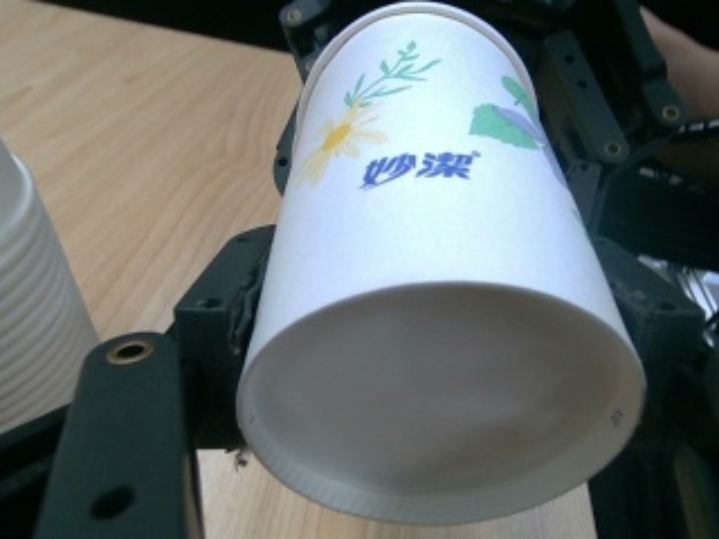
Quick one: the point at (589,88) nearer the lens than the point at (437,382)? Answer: No.
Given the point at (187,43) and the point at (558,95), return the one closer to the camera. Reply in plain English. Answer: Comparing how far the point at (187,43) and the point at (558,95) are from the camera, the nearer is the point at (558,95).
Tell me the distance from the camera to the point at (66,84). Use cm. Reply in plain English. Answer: Along the camera's viewing axis, the point at (66,84) is 37.8cm out.
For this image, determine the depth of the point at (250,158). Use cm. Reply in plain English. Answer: The picture puts the point at (250,158) at a depth of 33.9cm.
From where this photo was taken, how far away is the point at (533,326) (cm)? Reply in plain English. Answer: The camera is separated from the point at (533,326) by 6.6cm.
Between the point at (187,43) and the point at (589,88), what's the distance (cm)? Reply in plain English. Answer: Taking depth into account, the point at (187,43) and the point at (589,88) are 41.8cm apart.
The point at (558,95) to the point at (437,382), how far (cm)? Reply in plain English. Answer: As the crow flies, the point at (558,95) to the point at (437,382) is 12.0cm.
